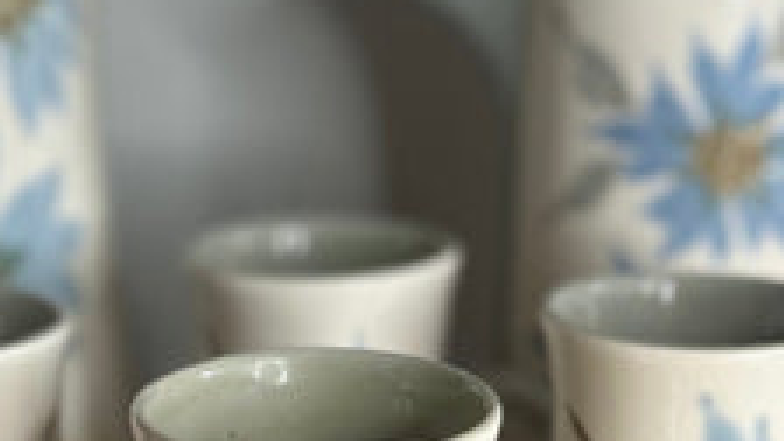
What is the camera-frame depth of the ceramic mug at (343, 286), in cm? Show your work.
Edges: (186, 270), (461, 279)
Physical size parallel to the image plane ≈ 7.9 cm
Size in pixels = √((461 - 186)² + (279 - 270)²) = 275 px
Focal length ≈ 1750 px
Distance = focal length × physical size / size in pixels = 1750 × 7.9 / 275 = 50.3 cm
